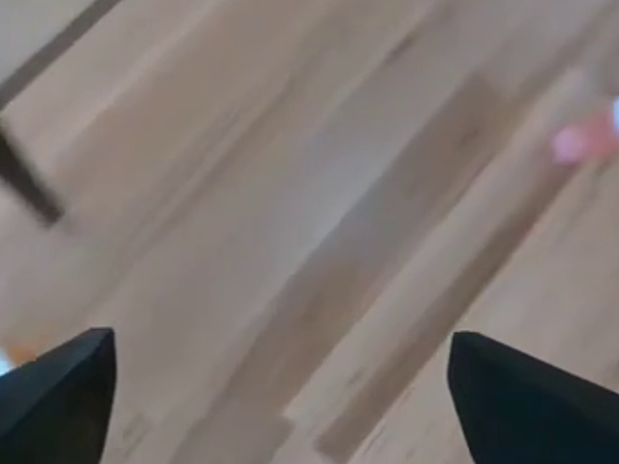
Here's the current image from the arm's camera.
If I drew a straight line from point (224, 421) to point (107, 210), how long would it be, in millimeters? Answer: Looks like 129 mm.
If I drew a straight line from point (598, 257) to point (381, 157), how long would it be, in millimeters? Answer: Looks like 147 mm.
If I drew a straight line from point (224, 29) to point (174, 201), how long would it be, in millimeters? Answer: Looks like 104 mm.
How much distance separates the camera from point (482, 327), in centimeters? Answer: It's roughly 34.9 cm from the lens.
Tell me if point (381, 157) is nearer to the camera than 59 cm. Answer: Yes
